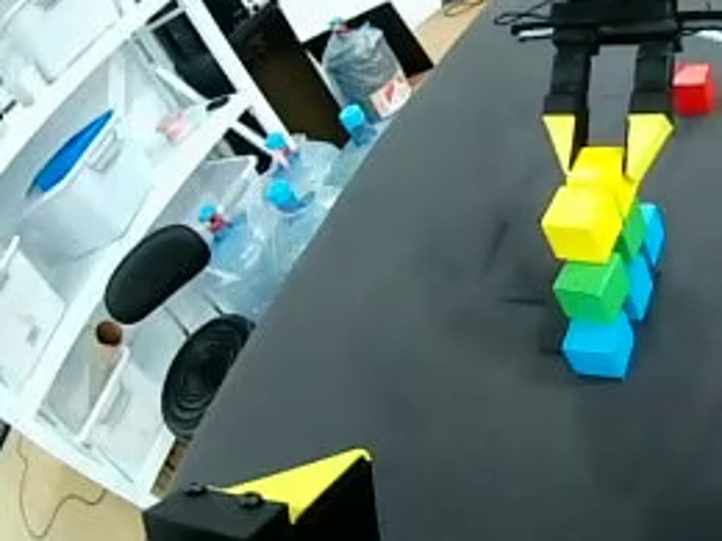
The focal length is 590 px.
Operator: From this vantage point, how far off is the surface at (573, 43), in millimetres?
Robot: 306 mm
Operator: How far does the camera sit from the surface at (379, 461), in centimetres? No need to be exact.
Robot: 37 cm
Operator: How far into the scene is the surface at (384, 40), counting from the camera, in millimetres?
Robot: 2171 mm
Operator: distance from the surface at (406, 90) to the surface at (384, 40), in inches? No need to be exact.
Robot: 9 in
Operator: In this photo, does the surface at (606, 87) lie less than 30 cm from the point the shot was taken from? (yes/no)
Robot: no
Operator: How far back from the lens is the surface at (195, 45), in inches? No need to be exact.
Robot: 75 in
